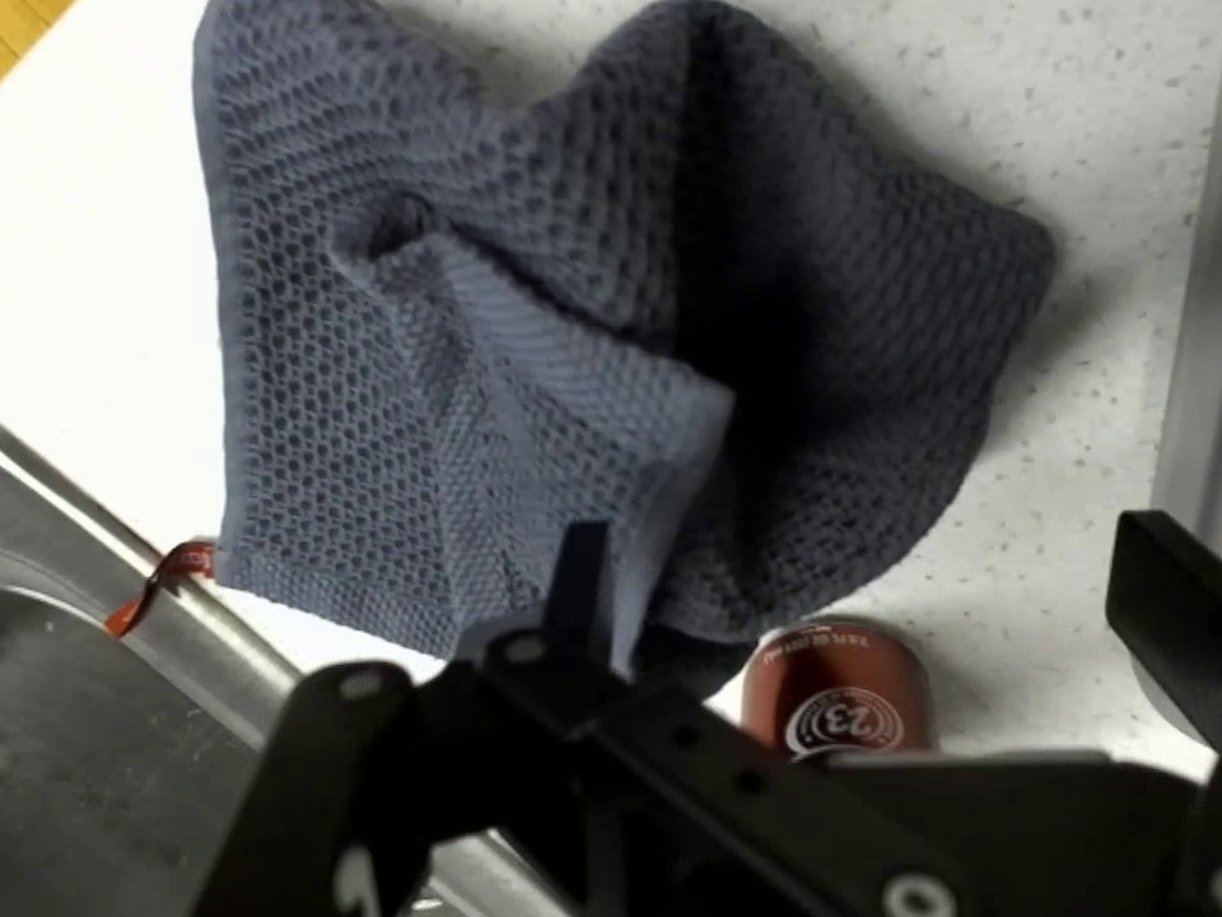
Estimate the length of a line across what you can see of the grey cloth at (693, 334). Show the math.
Actual span ≈ 18.5 cm
Edge pixels: (222, 334), (1018, 334)
Apparent span = 1018 - 222 = 796 px
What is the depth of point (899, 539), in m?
0.204
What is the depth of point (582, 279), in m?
0.158
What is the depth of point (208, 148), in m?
0.195
